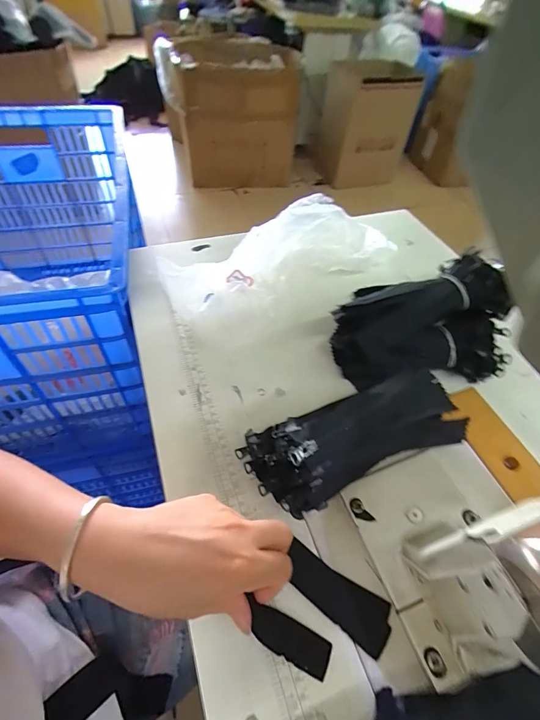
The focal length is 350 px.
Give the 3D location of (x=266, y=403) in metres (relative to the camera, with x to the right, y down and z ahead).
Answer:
(-0.004, 0.050, 0.408)

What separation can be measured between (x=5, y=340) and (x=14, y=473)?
0.896 feet

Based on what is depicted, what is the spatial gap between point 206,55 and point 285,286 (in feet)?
5.645

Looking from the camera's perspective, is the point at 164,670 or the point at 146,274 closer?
the point at 164,670

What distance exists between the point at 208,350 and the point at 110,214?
75.7 cm

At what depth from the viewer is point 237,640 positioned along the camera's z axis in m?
0.263

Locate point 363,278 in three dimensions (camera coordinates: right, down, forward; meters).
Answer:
(0.147, -0.129, 0.561)

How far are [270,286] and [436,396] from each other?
0.248 metres

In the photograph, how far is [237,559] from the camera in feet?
0.760

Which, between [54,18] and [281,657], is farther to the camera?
[54,18]

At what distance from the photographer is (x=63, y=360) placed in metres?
0.525

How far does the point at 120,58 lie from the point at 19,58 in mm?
1229

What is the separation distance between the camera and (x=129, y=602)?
21.8 cm

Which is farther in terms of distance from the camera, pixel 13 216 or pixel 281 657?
pixel 13 216

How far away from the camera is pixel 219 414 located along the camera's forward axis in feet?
1.292

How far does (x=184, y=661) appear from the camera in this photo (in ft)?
1.330

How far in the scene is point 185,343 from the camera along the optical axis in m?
0.455

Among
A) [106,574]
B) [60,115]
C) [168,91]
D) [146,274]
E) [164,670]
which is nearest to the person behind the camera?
[106,574]

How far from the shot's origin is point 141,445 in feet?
2.479

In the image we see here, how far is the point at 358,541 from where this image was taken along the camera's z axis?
1.014ft

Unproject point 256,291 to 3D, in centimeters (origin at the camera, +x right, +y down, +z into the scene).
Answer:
(-1.8, -9.1, 47.5)

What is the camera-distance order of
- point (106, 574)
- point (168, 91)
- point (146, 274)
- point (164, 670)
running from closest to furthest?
point (106, 574) < point (164, 670) < point (146, 274) < point (168, 91)

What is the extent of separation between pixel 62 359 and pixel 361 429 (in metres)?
0.445
